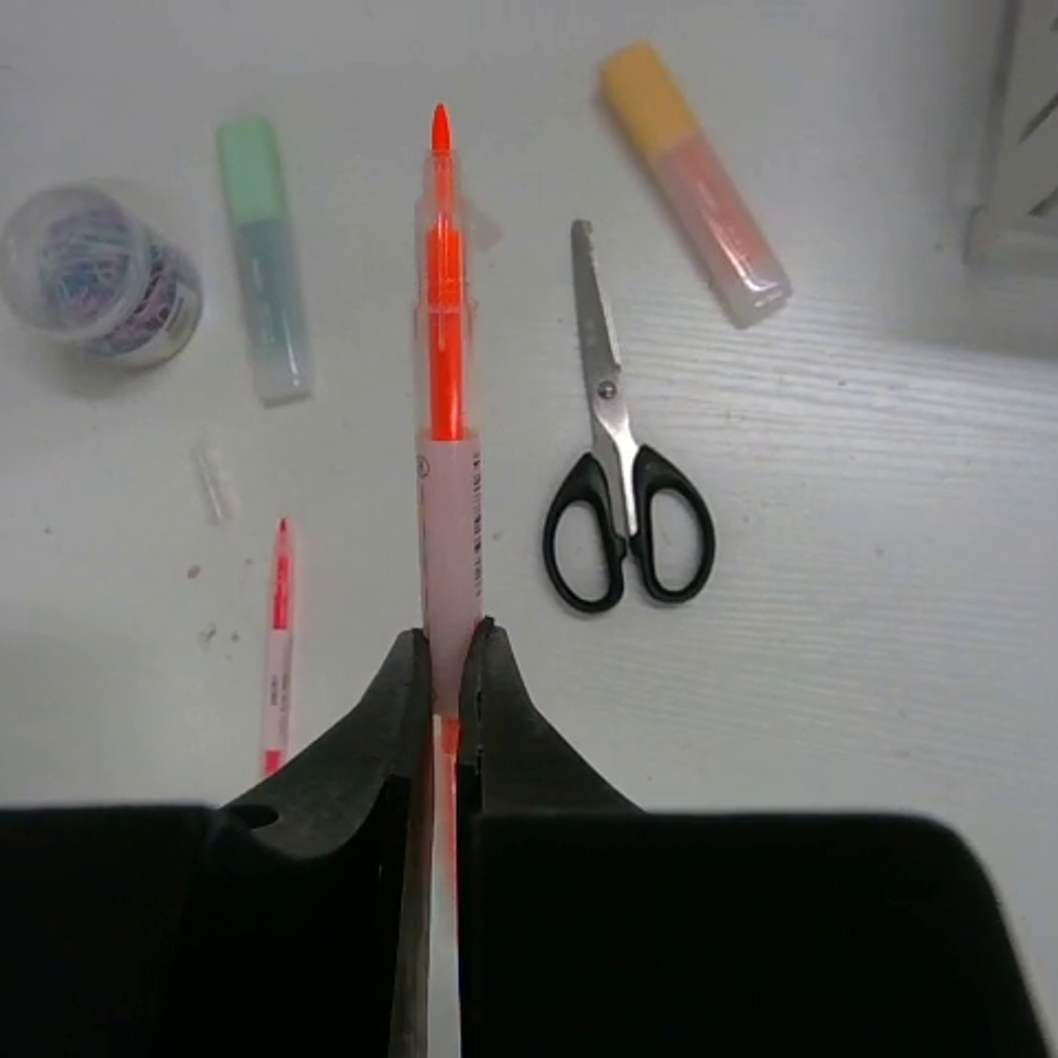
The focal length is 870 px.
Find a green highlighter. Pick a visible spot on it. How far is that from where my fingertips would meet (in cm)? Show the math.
Where the fingertips would meet: at (458, 647), depth ≈ 14.9 cm
Green highlighter: at (252, 175), depth ≈ 35.9 cm
Forward = object depth - fingertip depth = 35.9 - 14.9 = 21.0 cm
Right of the fingertips ≈ -9.3 cm
Down from the fingertips ≈ -16.8 cm
Total distance = √(forward² + right² + down²) = √(21.0² + (-9.3)² + (-16.8)²) = 28.5 cm
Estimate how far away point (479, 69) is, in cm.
36.4
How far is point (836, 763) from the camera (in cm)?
32.4
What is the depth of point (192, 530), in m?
0.366
